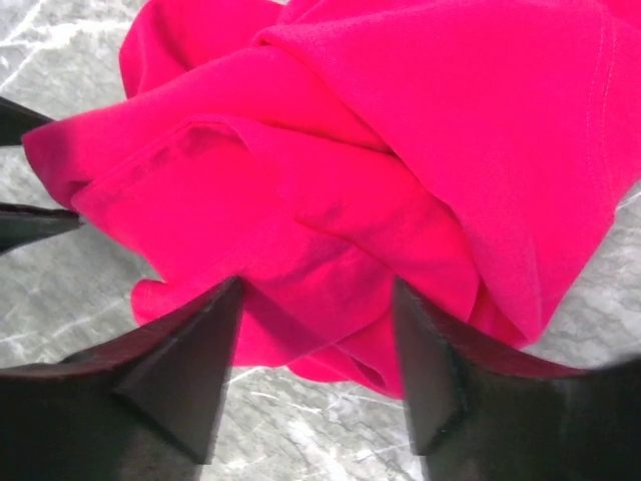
Q1. Which object has the greater depth, the point at column 420, row 73 or the point at column 213, row 264?
A1. The point at column 213, row 264 is farther.

Q2. what is distance of the point at column 520, row 261 to the camera
A2. 138 mm or so.

Q3. What's the depth to the point at column 624, row 83?
A3. Looks like 136 mm.

Q4. Which one is more distant from the lens: the point at column 346, row 367 or the point at column 437, row 126?
A4. That's the point at column 346, row 367.

Q5. Checking: how far is the point at column 415, row 386 from my camera right now?
A5. 111 mm or so.

Q6. Could you work out the distance between the point at column 420, row 73 and the point at column 624, row 83?
A6. 77 mm

